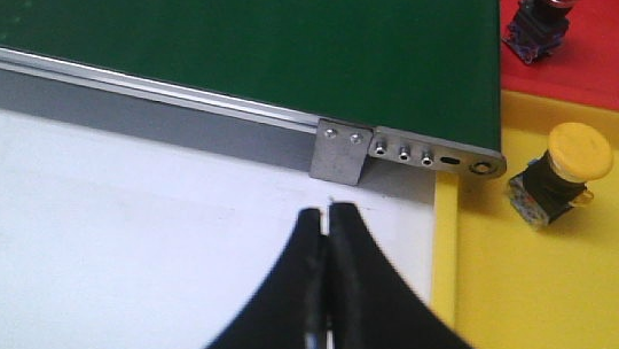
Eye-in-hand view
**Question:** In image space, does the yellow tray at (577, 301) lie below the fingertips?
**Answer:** yes

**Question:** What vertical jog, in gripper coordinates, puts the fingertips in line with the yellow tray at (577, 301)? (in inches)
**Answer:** down: 6.8 inches

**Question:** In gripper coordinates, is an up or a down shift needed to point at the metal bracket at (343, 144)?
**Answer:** down

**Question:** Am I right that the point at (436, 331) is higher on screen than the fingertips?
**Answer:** no

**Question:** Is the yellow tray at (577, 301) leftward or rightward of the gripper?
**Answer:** right

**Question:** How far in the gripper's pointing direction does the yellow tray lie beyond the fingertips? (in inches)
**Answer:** 7.4 inches

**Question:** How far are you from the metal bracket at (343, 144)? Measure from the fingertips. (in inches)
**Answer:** 9.0 inches

